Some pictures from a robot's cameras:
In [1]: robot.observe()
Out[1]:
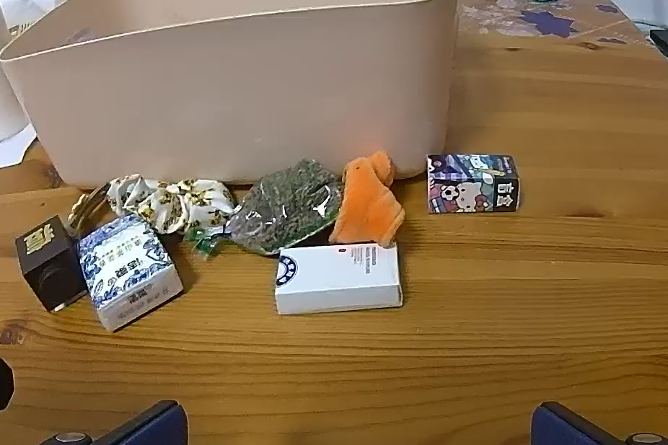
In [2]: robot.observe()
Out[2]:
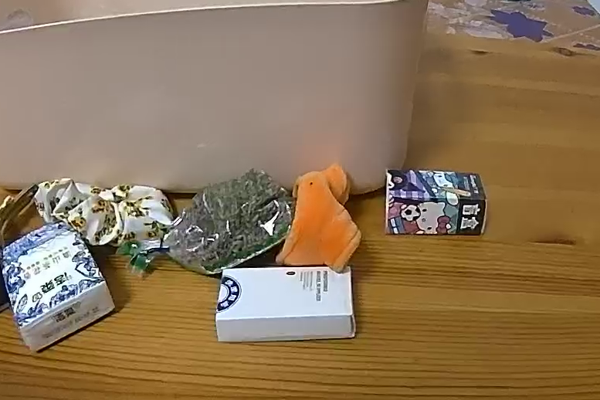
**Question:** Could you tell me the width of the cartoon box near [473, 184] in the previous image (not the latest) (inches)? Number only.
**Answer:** 1.3

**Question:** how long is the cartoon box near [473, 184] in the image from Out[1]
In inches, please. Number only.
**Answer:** 2.1

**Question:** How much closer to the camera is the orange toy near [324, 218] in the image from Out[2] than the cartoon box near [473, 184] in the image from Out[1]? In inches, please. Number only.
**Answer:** 1.5

